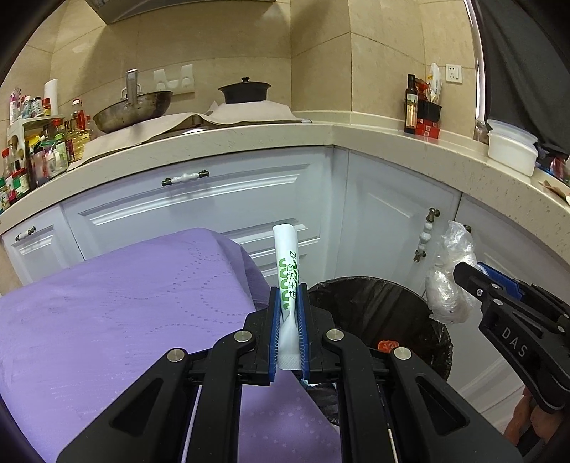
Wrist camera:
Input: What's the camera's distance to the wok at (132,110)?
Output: Close to 0.454 meters.
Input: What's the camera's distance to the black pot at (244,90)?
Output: Close to 0.632 meters.
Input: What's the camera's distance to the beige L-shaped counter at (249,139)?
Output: Close to 0.483 meters.
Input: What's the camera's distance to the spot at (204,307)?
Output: Close to 0.238 meters.
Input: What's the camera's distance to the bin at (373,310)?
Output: Close to 0.379 meters.
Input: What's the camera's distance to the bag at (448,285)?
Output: Close to 0.137 meters.
